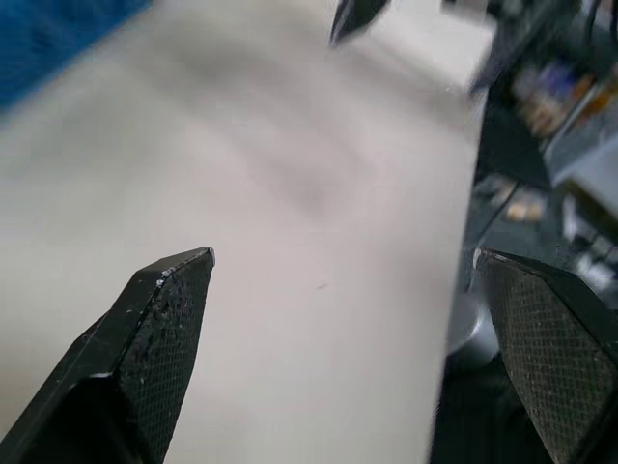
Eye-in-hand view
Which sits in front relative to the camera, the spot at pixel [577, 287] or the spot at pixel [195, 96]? spot at pixel [577, 287]
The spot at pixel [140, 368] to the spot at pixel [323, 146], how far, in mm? 204
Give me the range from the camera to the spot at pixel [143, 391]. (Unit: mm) 62
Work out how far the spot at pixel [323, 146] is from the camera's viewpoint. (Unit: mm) 246
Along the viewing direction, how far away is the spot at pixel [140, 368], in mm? 61
